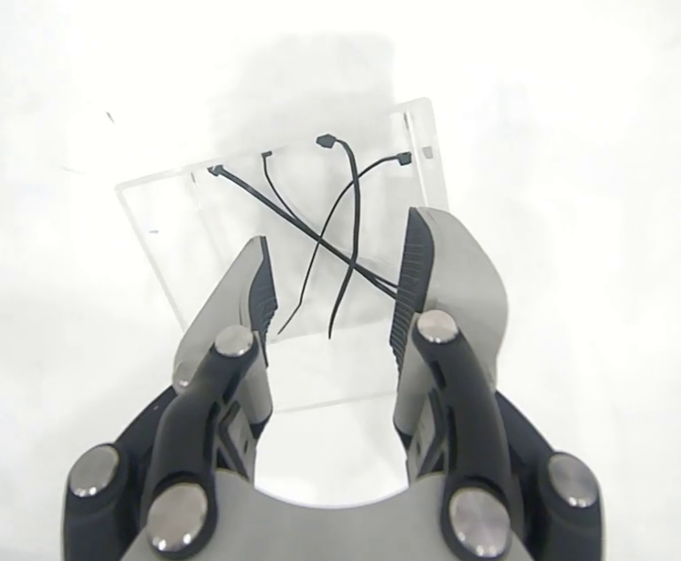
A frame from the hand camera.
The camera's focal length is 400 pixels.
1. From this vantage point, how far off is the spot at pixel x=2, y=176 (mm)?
153 mm.
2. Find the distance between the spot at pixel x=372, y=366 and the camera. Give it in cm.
18.9 cm.
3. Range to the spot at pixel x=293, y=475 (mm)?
228 mm.
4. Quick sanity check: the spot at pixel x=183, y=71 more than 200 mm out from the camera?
No.
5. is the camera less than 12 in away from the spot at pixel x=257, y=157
Yes.
